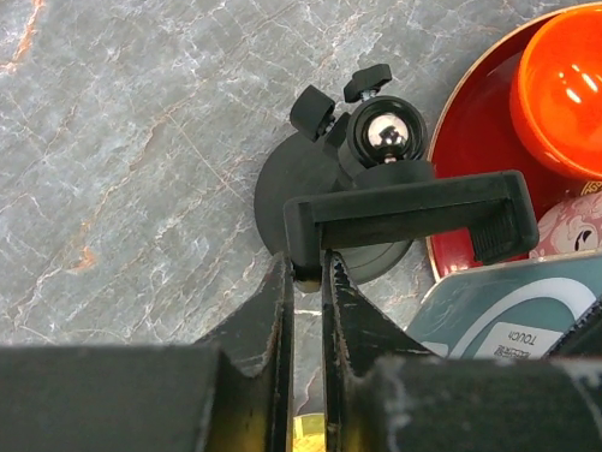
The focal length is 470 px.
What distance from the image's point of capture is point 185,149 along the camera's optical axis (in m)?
0.33

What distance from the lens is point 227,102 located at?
1.096ft

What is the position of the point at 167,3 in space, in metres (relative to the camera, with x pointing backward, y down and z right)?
(-0.343, -0.165, -0.099)

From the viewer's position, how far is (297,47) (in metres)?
0.34

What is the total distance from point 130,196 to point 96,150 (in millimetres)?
41

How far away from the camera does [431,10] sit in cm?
34.3

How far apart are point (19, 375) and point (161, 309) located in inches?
11.62

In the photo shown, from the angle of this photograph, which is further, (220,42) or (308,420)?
(220,42)

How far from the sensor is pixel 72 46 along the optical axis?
339 millimetres

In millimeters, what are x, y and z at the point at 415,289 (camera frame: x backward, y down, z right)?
(-319, 43, 78)

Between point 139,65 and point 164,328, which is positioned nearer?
point 164,328

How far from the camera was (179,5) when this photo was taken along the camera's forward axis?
34.3cm

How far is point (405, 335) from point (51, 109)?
0.33m

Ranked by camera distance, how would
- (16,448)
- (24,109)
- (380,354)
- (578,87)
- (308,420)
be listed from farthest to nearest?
(24,109) > (578,87) > (308,420) > (380,354) > (16,448)

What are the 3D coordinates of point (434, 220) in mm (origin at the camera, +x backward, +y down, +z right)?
(-143, -2, 41)

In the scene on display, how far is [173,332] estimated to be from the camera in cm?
31.6

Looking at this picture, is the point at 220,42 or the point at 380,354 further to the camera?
the point at 220,42

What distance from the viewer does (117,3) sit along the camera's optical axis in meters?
0.34

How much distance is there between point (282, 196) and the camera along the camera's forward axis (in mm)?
322

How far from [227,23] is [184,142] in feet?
0.31

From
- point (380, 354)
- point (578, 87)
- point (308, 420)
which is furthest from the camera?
point (578, 87)

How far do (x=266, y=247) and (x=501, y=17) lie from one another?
246 mm

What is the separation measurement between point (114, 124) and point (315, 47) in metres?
0.15
